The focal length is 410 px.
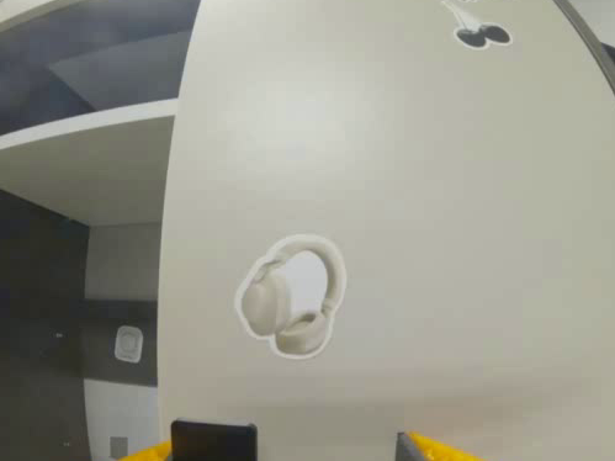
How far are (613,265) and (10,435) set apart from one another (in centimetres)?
51.8

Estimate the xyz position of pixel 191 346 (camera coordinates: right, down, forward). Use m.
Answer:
(-0.045, 0.051, 0.142)

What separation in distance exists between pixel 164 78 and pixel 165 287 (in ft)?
1.28

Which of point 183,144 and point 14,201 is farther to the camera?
point 14,201

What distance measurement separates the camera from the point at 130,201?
15.55 inches

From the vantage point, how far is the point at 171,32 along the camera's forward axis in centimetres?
34.0

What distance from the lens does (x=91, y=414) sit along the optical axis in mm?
401

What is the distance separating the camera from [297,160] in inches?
6.48

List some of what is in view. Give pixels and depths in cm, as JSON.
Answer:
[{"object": "white shelf", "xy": [75, 153], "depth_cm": 27.3}]

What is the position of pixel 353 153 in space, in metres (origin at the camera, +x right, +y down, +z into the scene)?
(0.019, -0.038, 0.165)

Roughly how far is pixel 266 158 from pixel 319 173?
0.02 metres

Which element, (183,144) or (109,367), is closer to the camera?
(183,144)

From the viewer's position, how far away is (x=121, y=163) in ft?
0.98

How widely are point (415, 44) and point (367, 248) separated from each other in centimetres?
13.1

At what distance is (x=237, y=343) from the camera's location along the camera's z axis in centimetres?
14.2

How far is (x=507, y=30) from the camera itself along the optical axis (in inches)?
7.59

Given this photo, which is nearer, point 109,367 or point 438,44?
point 438,44

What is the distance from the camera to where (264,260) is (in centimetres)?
15.2
